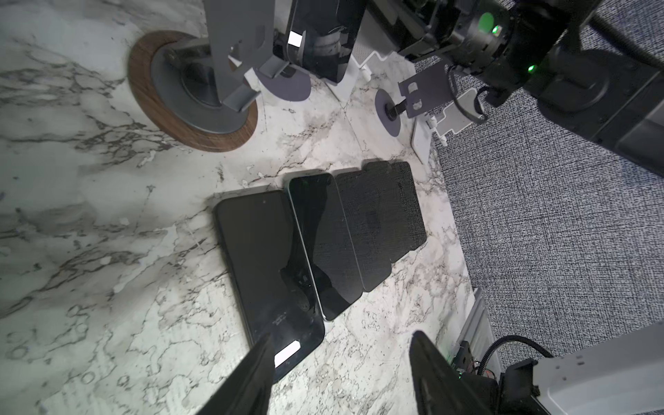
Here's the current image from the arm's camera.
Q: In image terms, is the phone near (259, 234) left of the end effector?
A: yes
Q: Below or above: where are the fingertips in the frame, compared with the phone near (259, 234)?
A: below
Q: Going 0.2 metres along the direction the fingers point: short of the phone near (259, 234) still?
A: no
